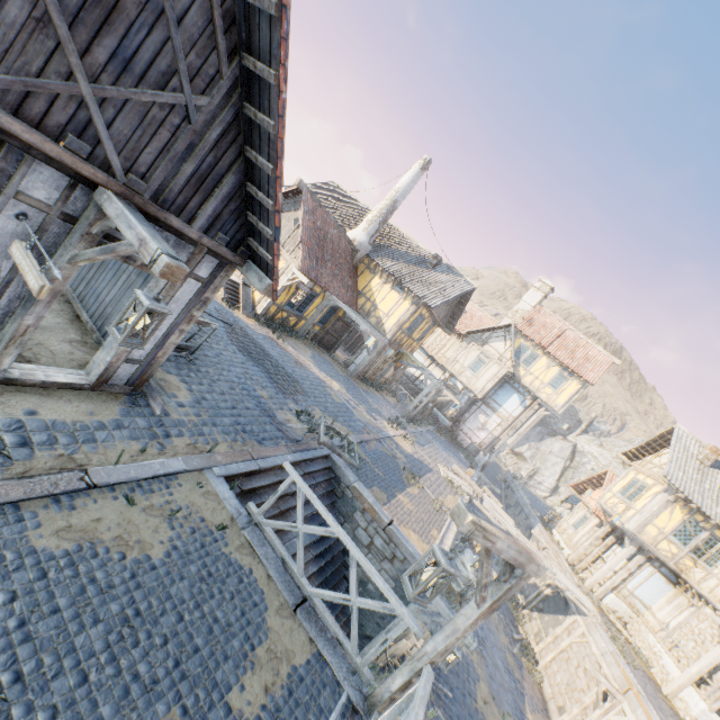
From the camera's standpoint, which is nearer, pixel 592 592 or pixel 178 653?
pixel 178 653

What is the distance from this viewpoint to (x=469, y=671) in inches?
492

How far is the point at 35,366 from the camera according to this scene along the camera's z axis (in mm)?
5094

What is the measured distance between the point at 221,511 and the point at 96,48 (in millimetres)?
5608

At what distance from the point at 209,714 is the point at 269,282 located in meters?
5.02

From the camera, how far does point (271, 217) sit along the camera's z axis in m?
4.79

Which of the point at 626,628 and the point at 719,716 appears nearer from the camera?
the point at 719,716

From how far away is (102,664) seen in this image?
319 cm

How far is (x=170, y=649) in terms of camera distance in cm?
364

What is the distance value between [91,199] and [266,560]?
5.25 metres

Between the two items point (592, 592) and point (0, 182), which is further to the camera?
point (592, 592)

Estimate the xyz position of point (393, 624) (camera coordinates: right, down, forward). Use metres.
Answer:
(0.83, 6.63, 9.01)

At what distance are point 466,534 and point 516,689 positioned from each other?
15421 mm

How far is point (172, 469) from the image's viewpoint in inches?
216

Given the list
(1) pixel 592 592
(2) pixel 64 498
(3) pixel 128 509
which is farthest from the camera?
(1) pixel 592 592

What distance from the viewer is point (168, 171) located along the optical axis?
4.06 metres

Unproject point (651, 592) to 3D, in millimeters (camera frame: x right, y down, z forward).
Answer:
(14952, 11898, 18438)

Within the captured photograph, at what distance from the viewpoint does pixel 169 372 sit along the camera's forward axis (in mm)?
7672

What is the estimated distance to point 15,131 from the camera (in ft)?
9.96

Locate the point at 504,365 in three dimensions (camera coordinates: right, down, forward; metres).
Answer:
(11.24, 0.39, 27.98)

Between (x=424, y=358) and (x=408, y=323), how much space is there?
11920 millimetres

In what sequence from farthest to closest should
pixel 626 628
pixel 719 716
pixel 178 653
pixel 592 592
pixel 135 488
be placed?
pixel 592 592
pixel 626 628
pixel 719 716
pixel 135 488
pixel 178 653

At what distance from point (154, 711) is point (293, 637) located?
1.89 m
